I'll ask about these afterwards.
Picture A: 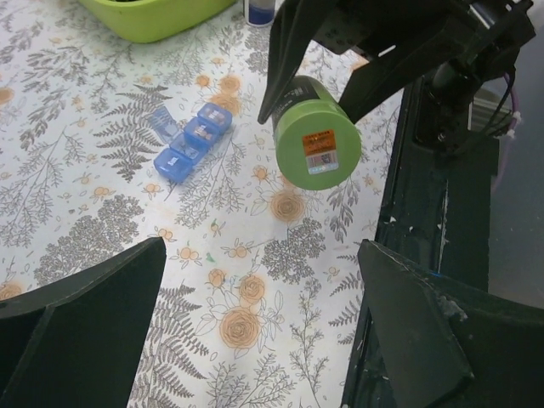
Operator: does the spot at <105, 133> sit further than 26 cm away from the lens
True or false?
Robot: true
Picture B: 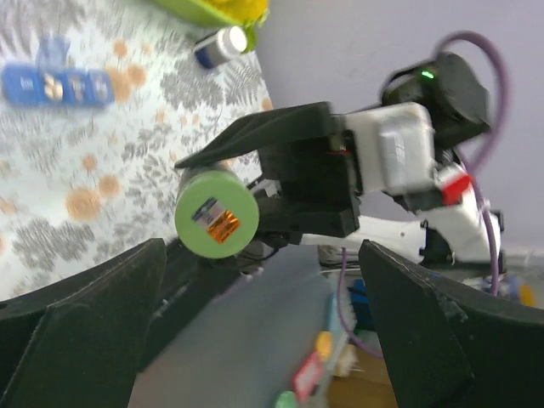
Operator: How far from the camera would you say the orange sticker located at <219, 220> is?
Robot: 19.8 cm
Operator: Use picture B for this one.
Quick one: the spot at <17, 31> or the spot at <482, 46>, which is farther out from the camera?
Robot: the spot at <482, 46>
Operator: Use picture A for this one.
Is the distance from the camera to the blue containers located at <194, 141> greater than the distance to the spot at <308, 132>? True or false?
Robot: true
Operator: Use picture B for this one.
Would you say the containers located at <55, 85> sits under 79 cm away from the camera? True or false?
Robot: true
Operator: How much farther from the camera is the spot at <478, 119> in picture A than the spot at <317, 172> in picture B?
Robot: 22.0 cm
